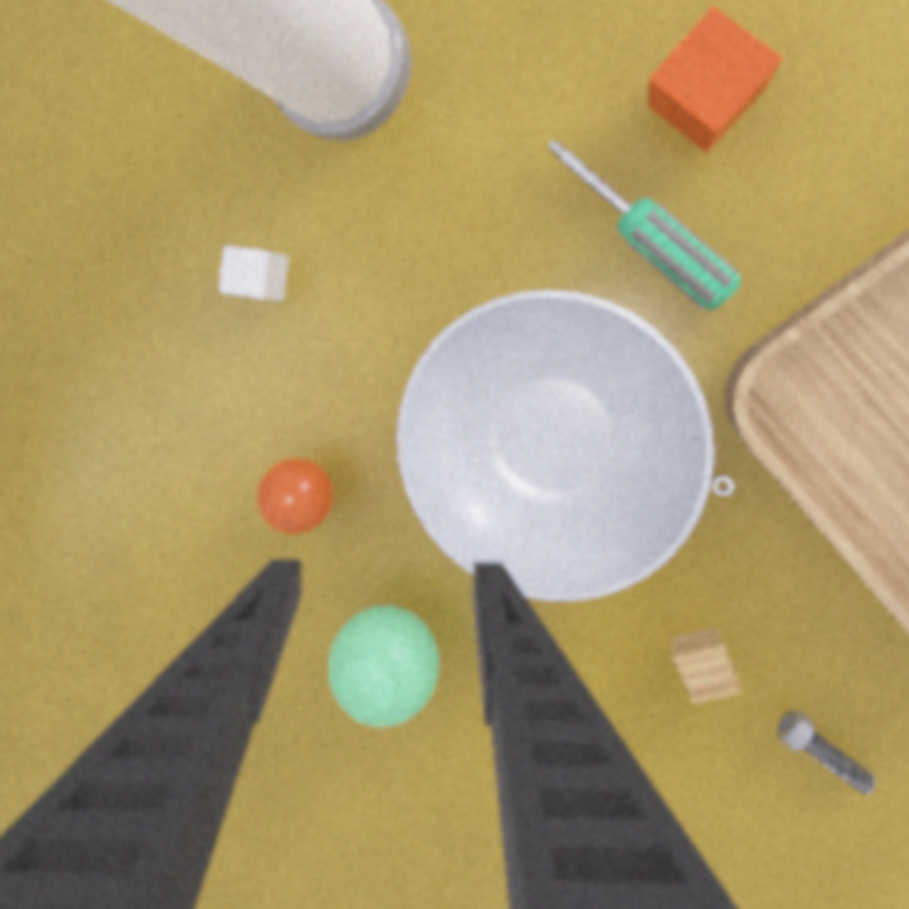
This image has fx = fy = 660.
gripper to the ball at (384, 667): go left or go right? Left.
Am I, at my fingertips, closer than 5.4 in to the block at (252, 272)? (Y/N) N.
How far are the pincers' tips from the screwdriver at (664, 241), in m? 0.277 m.
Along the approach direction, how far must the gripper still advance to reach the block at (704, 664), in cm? 18.9 cm.
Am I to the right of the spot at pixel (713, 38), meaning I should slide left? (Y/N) N.
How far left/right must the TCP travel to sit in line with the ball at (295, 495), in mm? Left 74 mm.
